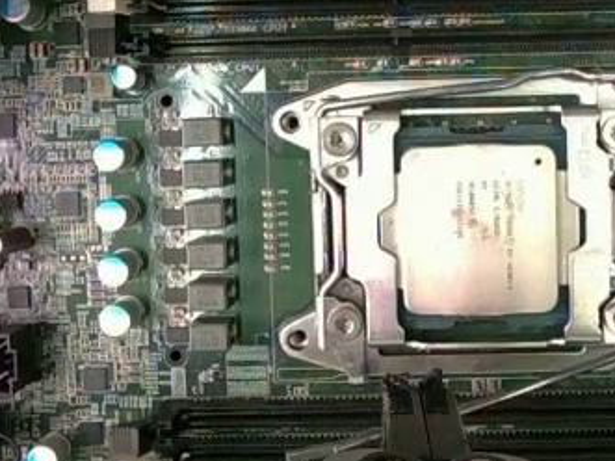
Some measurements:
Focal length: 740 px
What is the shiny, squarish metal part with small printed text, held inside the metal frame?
It is a computer processor (CPU).
Quick one: depth of the spot @ [370, 257]? Use mm. Format: JSON
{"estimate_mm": 184}
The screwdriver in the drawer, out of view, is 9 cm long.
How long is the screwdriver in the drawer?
The screwdriver in the drawer is 9 cm long.
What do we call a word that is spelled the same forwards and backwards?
It is called a palindrome.
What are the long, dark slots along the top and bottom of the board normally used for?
Holding memory modules
Along the viewing direction, how far away is the thin metal lever rod @ [539, 381]? Use mm. Format: JSON
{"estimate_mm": 188}
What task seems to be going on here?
Working on a computer motherboard's processor socket
